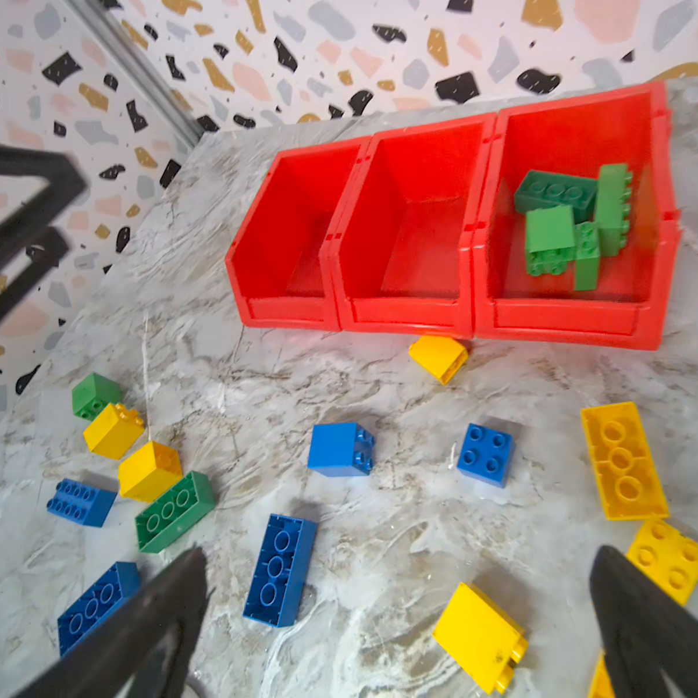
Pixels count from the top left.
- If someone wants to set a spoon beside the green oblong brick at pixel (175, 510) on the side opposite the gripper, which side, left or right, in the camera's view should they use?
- left
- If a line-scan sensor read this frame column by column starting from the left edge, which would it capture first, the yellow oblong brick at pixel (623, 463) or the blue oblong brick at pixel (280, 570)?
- the blue oblong brick
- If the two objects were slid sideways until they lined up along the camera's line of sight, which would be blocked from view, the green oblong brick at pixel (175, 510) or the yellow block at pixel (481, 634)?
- the green oblong brick
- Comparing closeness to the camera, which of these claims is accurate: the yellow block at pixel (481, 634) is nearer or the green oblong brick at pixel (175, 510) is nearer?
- the yellow block is nearer
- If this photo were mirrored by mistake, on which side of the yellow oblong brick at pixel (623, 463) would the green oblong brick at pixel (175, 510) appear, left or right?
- right
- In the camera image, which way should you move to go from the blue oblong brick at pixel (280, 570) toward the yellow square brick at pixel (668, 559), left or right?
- right
